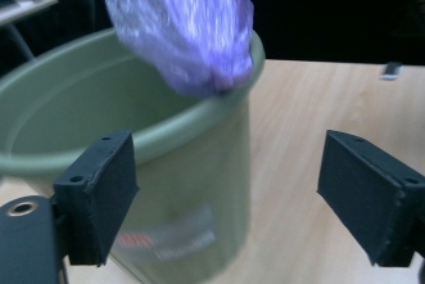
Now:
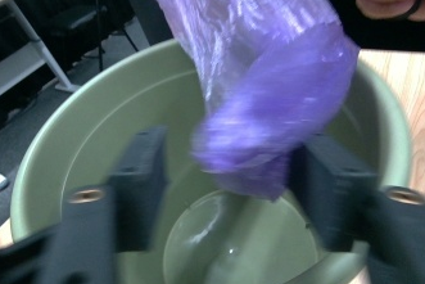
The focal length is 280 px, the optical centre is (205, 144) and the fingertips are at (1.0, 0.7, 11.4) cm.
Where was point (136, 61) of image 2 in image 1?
[80, 48]
